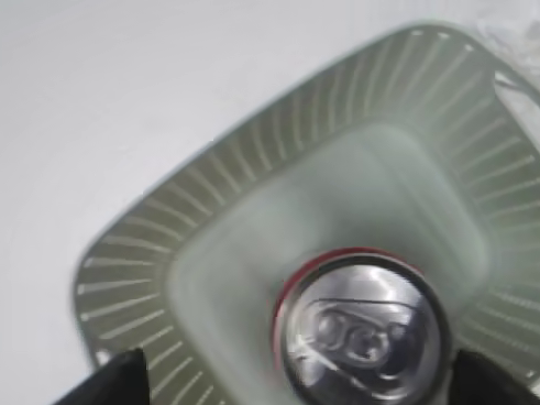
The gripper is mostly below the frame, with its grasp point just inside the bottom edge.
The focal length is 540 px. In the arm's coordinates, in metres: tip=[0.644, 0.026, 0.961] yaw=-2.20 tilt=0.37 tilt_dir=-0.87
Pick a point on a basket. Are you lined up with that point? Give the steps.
Basket: at (153, 276)
Spot straight below the gripper: (260, 308)
Offset right in the image ≈ -0.059 m
Offset up in the image ≈ 0.018 m
Image right, in the arm's axes = (cos(yaw), sin(yaw)) = (cos(-2.20), sin(-2.20)) = (-0.589, -0.808)
Image up, in the arm's axes = (-sin(yaw), cos(yaw)) = (0.808, -0.589)
Move = offset right × image right + offset up × image up = -0.059 × (-0.589, -0.808) + 0.018 × (0.808, -0.589) = (0.049, 0.037) m
Goal = tip + move = (0.644, 0.026) + (0.049, 0.037) = (0.693, 0.063) m
Distance to move = √(0.049² + 0.037²) = 0.061 m
Lined up (within 0.02 m)? 0.061 ≥ 0.02, so no
